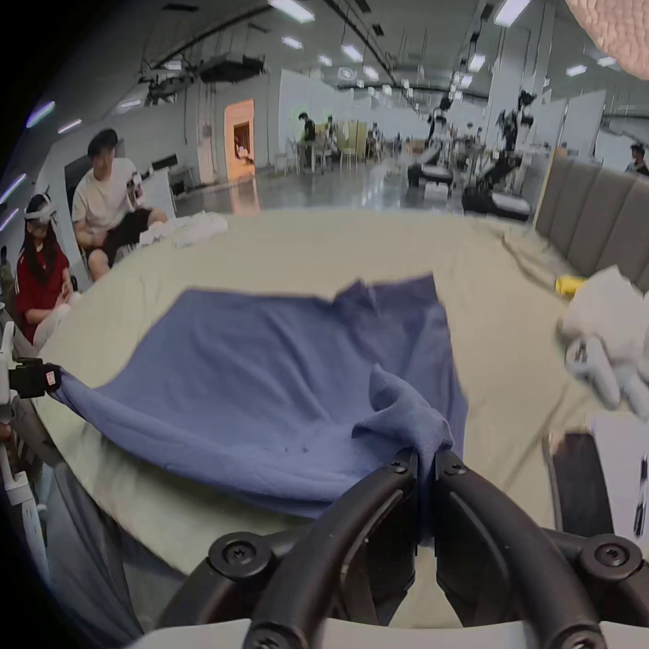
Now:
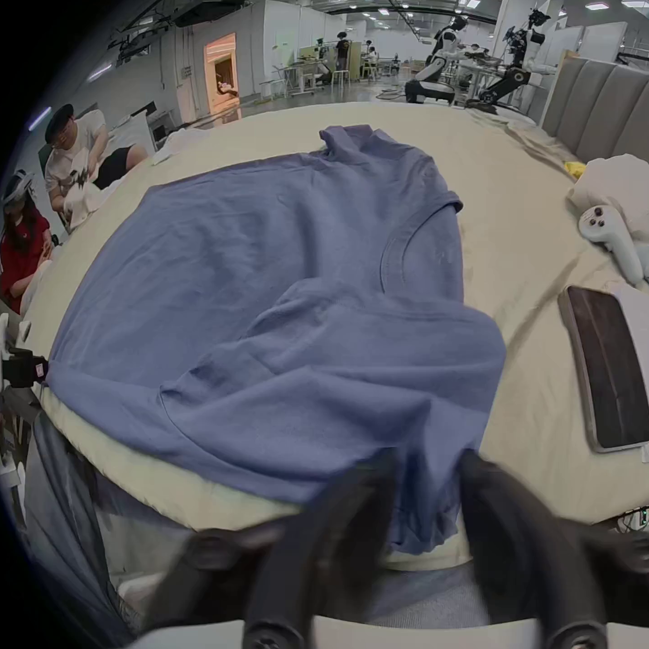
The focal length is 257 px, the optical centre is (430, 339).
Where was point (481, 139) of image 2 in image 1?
[481, 262]
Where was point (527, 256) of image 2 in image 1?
[518, 409]
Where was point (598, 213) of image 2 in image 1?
[583, 347]
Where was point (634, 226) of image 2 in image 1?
[614, 353]
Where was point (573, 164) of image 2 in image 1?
[564, 279]
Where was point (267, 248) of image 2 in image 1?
[313, 408]
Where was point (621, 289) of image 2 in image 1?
[598, 419]
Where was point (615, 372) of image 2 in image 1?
[583, 498]
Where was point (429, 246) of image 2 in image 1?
[442, 415]
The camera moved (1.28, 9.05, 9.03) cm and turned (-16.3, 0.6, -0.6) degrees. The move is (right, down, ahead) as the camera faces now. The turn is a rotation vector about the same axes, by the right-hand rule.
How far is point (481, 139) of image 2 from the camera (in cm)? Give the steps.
Same point in image 1: (481, 262)
Lens distortion: too large to triangulate
Estimated depth: about 46.9 cm
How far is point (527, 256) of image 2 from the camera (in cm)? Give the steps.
Same point in image 1: (518, 409)
Lens distortion: too large to triangulate
Estimated depth: about 25.9 cm
